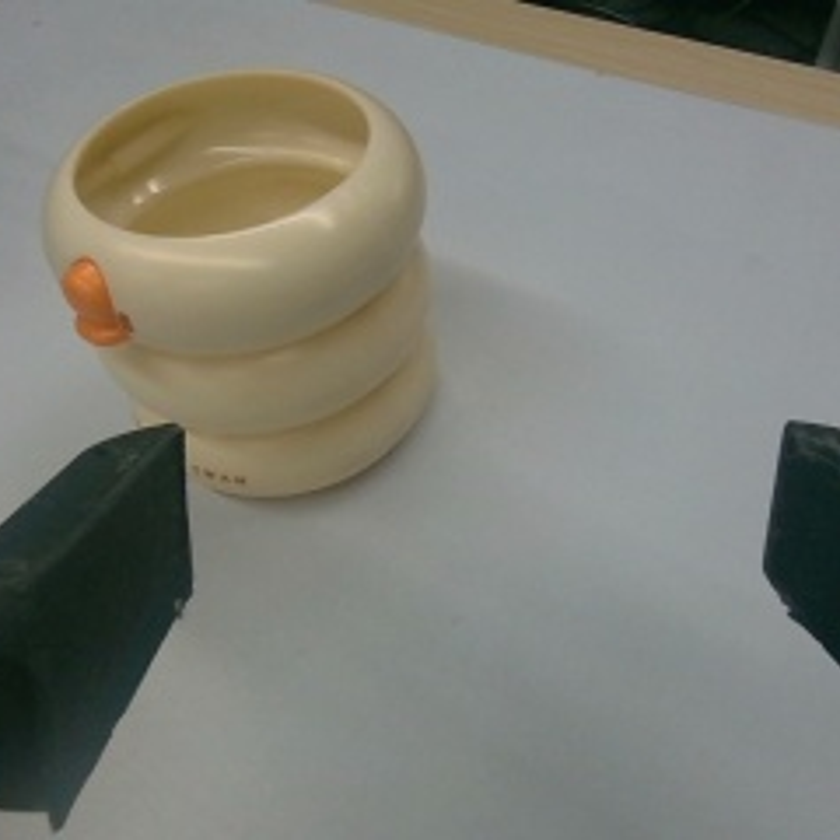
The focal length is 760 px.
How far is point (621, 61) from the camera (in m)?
0.437
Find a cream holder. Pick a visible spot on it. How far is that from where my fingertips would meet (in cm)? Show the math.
Where the fingertips would meet: pixel (468, 463), depth ≈ 11.2 cm
Cream holder: pixel (236, 201), depth ≈ 24.4 cm
Forward = object depth − fingertip depth = 24.4 − 11.2 = 13.2 cm
Right of the fingertips ≈ -6.4 cm
Down from the fingertips ≈ -7.7 cm
Straight-line distance = √(forward² + right² + down²) = √(13.2² + (-6.4)² + (-7.7)²) = 16.6 cm
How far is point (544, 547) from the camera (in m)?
0.227
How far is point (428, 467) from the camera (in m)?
0.248
